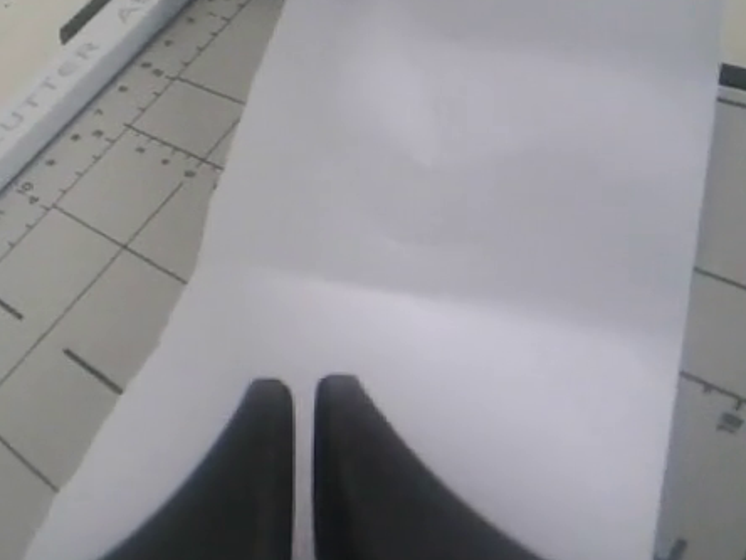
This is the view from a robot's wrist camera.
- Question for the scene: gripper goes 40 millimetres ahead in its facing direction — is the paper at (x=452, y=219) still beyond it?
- Yep.
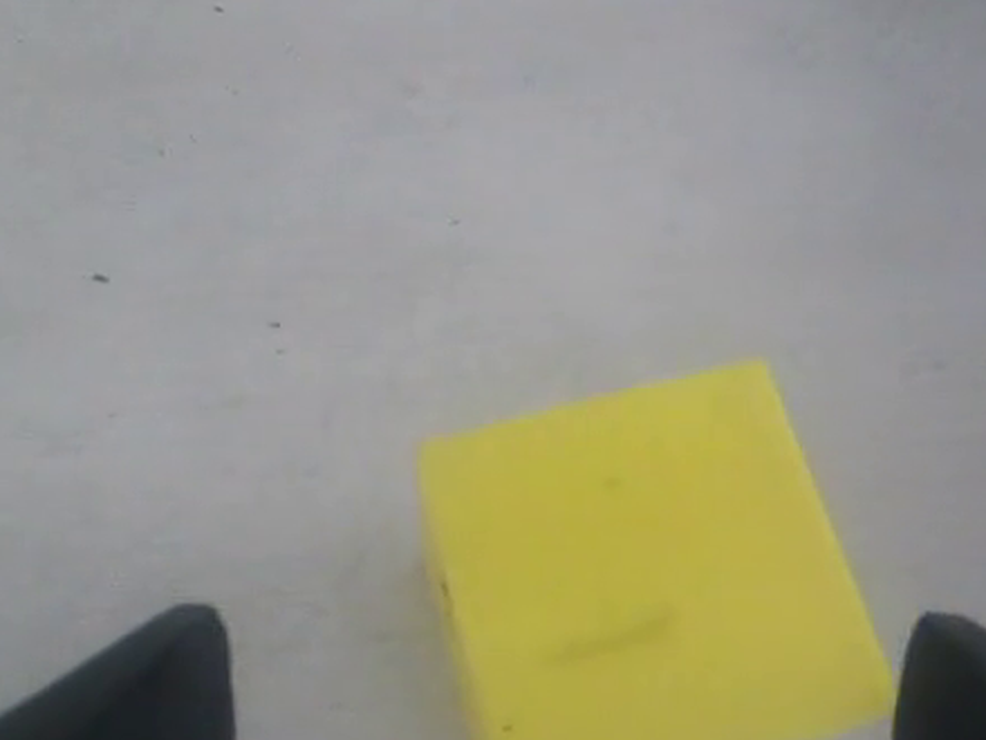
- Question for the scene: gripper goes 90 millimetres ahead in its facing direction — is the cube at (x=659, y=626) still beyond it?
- Nope.
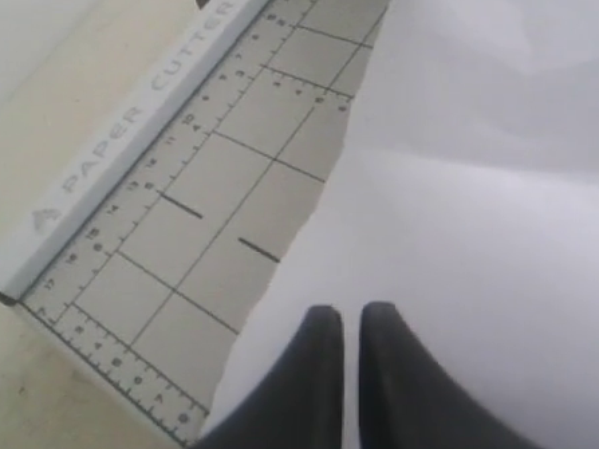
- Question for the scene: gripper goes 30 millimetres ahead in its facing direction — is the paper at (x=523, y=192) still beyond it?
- Yep.
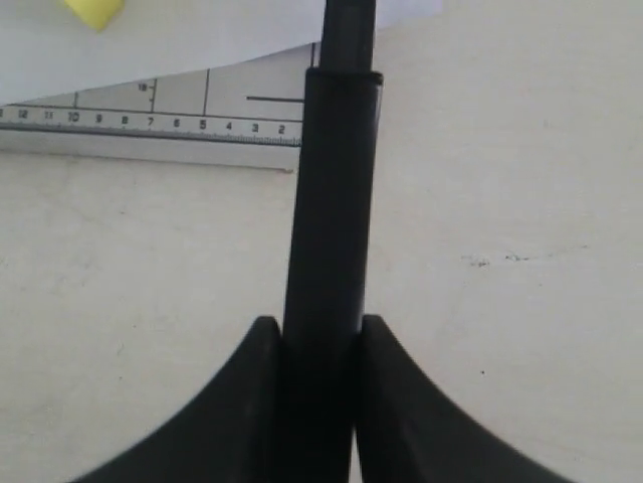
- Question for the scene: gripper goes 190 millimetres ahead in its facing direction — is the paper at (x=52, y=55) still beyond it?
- Nope.
